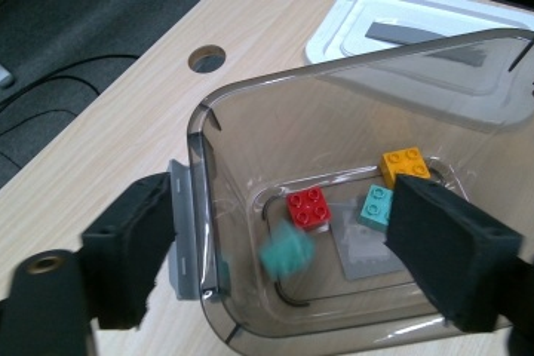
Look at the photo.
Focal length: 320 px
Would a rightward swipe starting at the grey latch, as seen by the camera, head toward the red brick at [310, 206]?
Answer:
yes
Counting sideways only, which of the red brick at [310, 206] or the orange brick at [405, 162] sits farther from the right side of the frame?
Answer:
the red brick
Seen from the camera, does reaching the grey latch from its left put the hand between the orange brick at [405, 162] and the grey latch?
Answer:
no
If pixel rows were numbered from the bottom of the photo upward, which of the grey latch or the orange brick at [405, 162] would sit on a higher-numbered row?
Answer:
the orange brick
